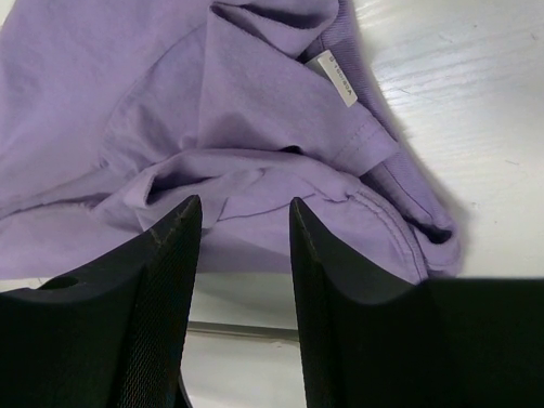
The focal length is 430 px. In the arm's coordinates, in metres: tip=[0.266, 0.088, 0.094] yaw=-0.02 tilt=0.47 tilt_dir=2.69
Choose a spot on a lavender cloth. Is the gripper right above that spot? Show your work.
Lavender cloth: pixel (141, 81)
Going straight down, the gripper lands at: (303, 118)
Gap right in the picture ~ -0.101 m
Gap up in the picture ~ -0.011 m, after correcting for the viewing angle (in raw pixels, the point is above the landing spot)
Picture right, in the arm's axes = (cos(yaw), sin(yaw)) = (cos(-0.02), sin(-0.02)) = (1.000, -0.020)
Picture up, in the arm's axes = (-sin(yaw), cos(yaw)) = (0.020, 1.000)
Move = gap right * picture right + gap up * picture up = -0.101 * (1.000, -0.020) + (-0.011) * (0.020, 1.000) = (-0.101, -0.009) m
Goal = tip + move = (0.266, 0.088) + (-0.101, -0.009) = (0.165, 0.079) m
Length of the move = sqrt((-0.101)**2 + (-0.009)**2) = 0.101 m
Lined up (within 0.02 m)? 0.101 >= 0.02, so no
